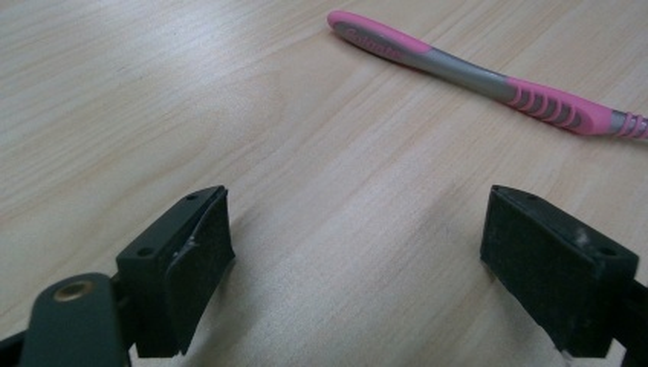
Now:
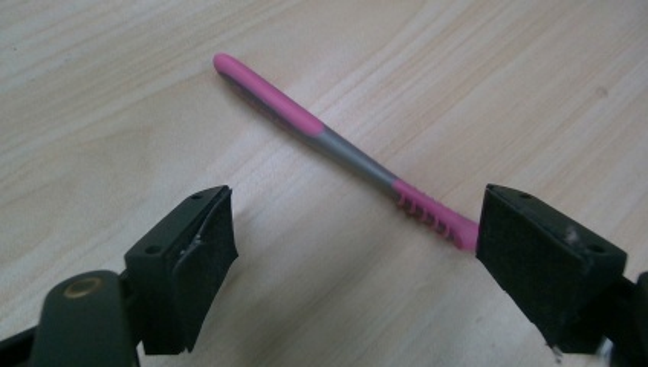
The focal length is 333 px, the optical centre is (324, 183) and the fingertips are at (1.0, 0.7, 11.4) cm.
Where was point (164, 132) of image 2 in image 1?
[291, 73]
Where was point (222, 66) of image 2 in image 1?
[336, 18]
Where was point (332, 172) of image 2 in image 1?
[442, 89]
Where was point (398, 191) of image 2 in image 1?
[514, 86]
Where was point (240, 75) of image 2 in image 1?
[354, 20]
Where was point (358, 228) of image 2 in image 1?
[479, 130]
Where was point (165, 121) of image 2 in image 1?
[291, 66]
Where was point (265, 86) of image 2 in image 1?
[375, 24]
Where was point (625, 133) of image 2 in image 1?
out of view
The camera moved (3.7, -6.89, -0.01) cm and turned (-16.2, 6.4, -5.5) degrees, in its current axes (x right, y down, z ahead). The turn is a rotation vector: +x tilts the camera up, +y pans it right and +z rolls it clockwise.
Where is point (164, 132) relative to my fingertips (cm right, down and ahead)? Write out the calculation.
In image 1: (291, 73)
Lens distortion: small
Without the rotation = (291, 73) rotated by (16.2, -6.4, 5.5) degrees = (262, -54)
Parallax in y = -54 - 132 = -186 px
Pixels from centre = -54 - 183 = -237 px
Depth = (focal length · move down - pixels from centre · move ahead) / parallax = (333 · (-6.89) - (-237) · (-0.01)) / (-186) = (-2294.37 - 2.37) / (-186) = -2296.74 / (-186) = 12.3 cm
Right of the camera = (x - centre x) · depth / focal length = (164 - 324) · 12.3 / 333 = -5.9 cm
Down from the camera = (y - centre y) · depth / focal length = (132 - 183) · 12.3 / 333 = -1.9 cm
From the fingertips = (right, down, depth) - fingertips = (-5.9, -1.9, 12.3) - (1.0, 0.7, 11.4) = (-6.9, -2.6, 0.9) cm
Between the fingers? no
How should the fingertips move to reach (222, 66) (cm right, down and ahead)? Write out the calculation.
In image 1: (336, 18)
Lens distortion: small
Without the rotation = (336, 18) rotated by (16.2, -6.4, 5.5) degrees = (321, -122)
Parallax in y = -122 - 66 = -188 px
Pixels from centre = -122 - 183 = -305 px
Depth = (focal length · move down - pixels from centre · move ahead) / parallax = (333 · (-6.89) - (-305) · (-0.01)) / (-188) = (-2294.37 - 3.05) / (-188) = -2297.42 / (-188) = 12.2 cm
Right of the camera = (x - centre x) · depth / focal length = (222 - 324) · 12.2 / 333 = -3.7 cm
Down from the camera = (y - centre y) · depth / focal length = (66 - 183) · 12.2 / 333 = -4.3 cm
From the fingertips = (right, down, depth) - fingertips = (-3.7, -4.3, 12.2) - (1.0, 0.7, 11.4) = (-4.7, -5.0, 0.8) cm
Between the fingers? no
